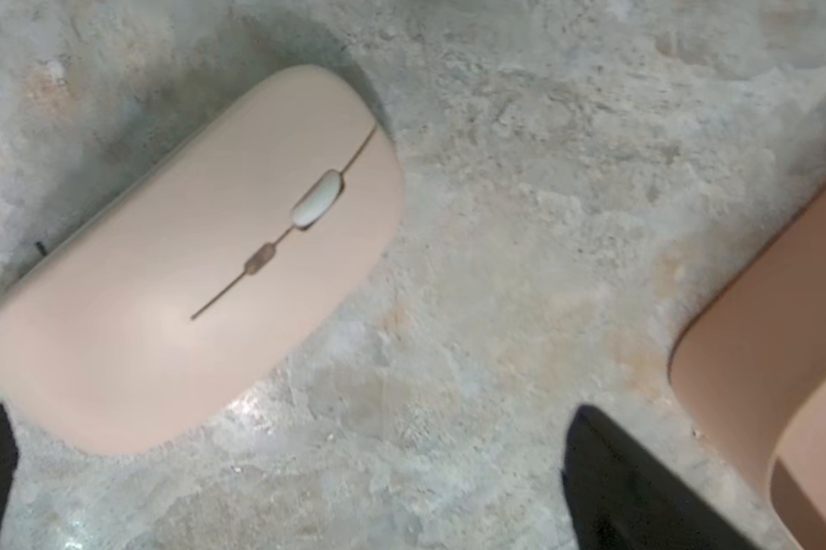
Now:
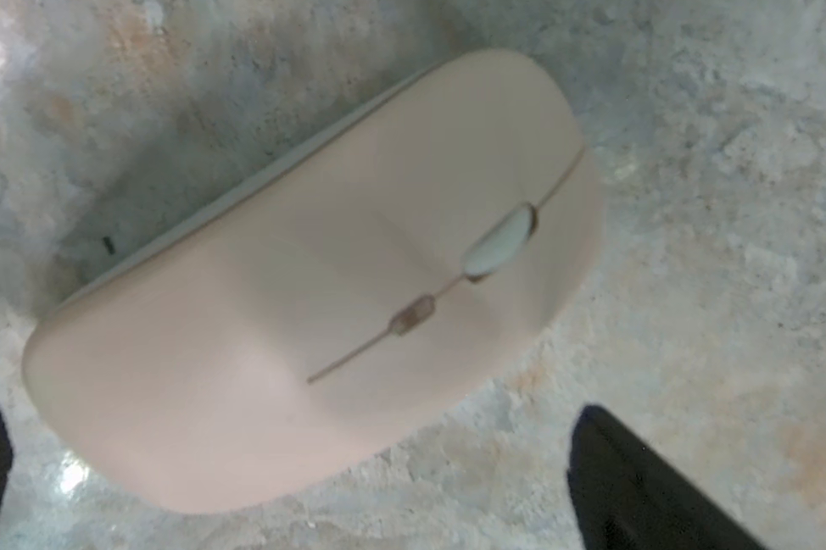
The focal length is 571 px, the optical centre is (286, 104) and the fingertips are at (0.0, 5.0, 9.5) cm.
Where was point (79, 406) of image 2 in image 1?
[22, 376]
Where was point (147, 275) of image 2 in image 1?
[66, 257]
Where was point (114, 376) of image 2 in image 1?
[48, 341]
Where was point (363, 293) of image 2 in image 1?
[223, 247]
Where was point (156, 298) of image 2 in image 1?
[73, 274]
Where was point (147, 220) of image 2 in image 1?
[67, 224]
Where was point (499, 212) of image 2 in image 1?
[314, 177]
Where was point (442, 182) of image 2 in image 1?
[271, 162]
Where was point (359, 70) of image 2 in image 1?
[214, 93]
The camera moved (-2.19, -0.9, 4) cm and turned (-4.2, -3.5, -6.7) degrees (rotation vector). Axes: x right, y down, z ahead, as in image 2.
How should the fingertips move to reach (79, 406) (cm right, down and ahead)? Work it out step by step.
Match in image 1: (22, 376)
Lens distortion: small
With the camera's turn undone = (22, 376) rotated by (4.2, 3.5, 6.7) degrees = (44, 292)
Parallax in y = 292 - 406 = -114 px
Pixels from centre = 292 - 104 = 188 px
Depth = (focal length * move down - pixels from centre * move ahead) / parallax = (571 * (-0.9) - 188 * 4) / (-114) = (-513.9 - 752) / (-114) = -1265.9 / (-114) = 11.1 cm
Right of the camera ≈ -4.0 cm
Down from the camera ≈ 5.5 cm
Offset = (right, down, depth) - fingertips = (-4.0, 5.5, 11.1) - (0.0, 5.0, 9.5) = (-4.0, 0.5, 1.6) cm
If I closed now, would that point be between the fingertips? maybe
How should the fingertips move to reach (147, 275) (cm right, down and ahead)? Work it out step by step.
Match in image 1: (66, 257)
Lens distortion: small
With the camera's turn undone = (66, 257) rotated by (4.2, 3.5, 6.7) degrees = (95, 187)
Parallax in y = 187 - 275 = -88 px
Pixels from centre = 187 - 104 = 83 px
Depth = (focal length * move down - pixels from centre * move ahead) / parallax = (571 * (-0.9) - 83 * 4) / (-88) = (-513.9 - 332) / (-88) = -845.9 / (-88) = 9.6 cm
Right of the camera ≈ -2.3 cm
Down from the camera ≈ 2.7 cm
Offset = (right, down, depth) - fingertips = (-2.3, 2.7, 9.6) - (0.0, 5.0, 9.5) = (-2.3, -2.3, 0.1) cm
If I closed now, would that point be between the fingertips? no
